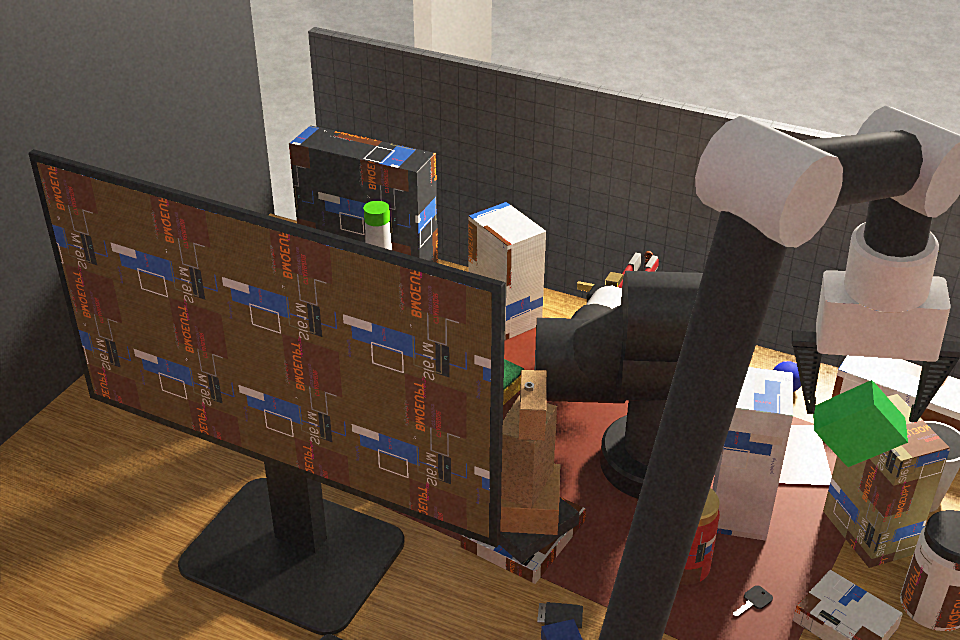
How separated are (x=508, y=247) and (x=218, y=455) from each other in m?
0.46

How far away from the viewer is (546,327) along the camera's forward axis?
1.44 m

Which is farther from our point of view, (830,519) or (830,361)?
(830,361)

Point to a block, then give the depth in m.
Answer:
[860, 424], 1.020 m

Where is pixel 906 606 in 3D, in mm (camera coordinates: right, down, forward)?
(463, 311, 1293)

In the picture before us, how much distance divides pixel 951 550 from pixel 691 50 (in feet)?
10.99

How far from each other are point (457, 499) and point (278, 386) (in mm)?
214

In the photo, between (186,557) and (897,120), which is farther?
(186,557)

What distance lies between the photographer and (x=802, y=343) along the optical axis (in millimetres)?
986

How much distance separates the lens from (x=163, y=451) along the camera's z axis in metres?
1.50

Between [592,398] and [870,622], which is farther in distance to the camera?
[592,398]

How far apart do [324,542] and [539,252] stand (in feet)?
1.67

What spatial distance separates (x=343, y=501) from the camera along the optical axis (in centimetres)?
143.4

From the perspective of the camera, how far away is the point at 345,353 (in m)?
1.13

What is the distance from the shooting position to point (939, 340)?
0.94 meters

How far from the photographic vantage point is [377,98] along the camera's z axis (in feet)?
6.46

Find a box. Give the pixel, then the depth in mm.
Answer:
(533, 405), 1235 mm

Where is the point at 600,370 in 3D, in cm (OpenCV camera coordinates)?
(14.2, 5.9, 139.9)

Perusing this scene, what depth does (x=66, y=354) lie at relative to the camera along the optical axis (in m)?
1.58
